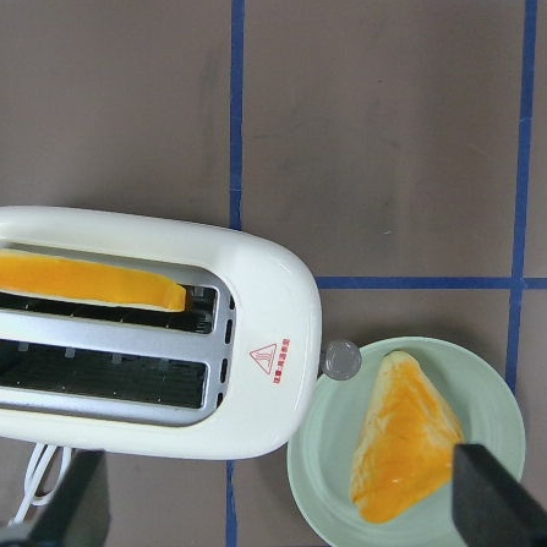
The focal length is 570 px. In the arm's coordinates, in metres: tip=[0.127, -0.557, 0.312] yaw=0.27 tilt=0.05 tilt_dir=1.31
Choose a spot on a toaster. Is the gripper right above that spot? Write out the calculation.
Toaster: at (211, 381)
Going straight down, the gripper lands at: (250, 348)
Offset right in the picture: about -0.022 m
Offset up in the picture: about -0.018 m
Picture right, in the arm's axes = (cos(yaw), sin(yaw)) = (cos(0.27), sin(0.27)) = (0.964, 0.267)
Picture up, in the arm's axes = (-sin(yaw), cos(yaw)) = (-0.267, 0.964)
Move = offset right * picture right + offset up * picture up = -0.022 * (0.964, 0.267) + (-0.018) * (-0.267, 0.964) = (-0.016, -0.023) m
Goal = tip + move = (0.127, -0.557) + (-0.016, -0.023) = (0.111, -0.580) m
Length of the move = sqrt((-0.016)^2 + (-0.023)^2) = 0.028 m
Lined up (within 0.02 m)? 0.028 >= 0.02, so no
